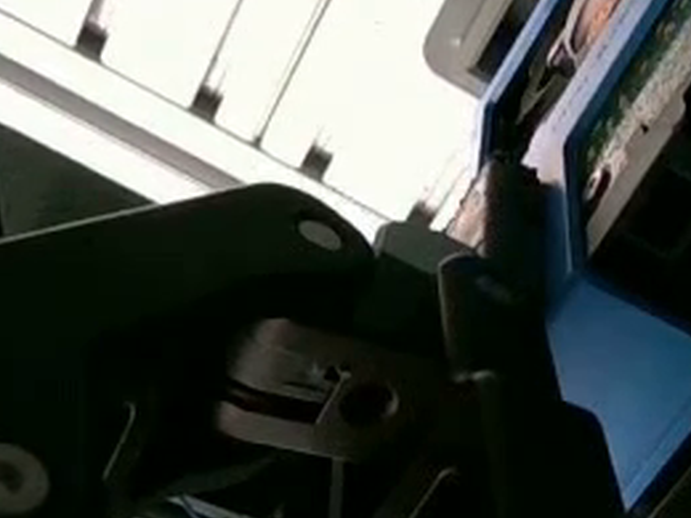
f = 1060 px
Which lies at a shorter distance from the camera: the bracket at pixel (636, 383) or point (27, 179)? bracket at pixel (636, 383)
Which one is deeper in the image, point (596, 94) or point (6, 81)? point (6, 81)
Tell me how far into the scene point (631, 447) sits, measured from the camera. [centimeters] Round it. 13
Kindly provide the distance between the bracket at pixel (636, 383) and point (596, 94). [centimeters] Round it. 5
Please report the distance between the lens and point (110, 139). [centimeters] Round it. 37
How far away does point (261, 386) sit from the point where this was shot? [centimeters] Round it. 11
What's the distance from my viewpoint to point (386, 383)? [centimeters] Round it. 11
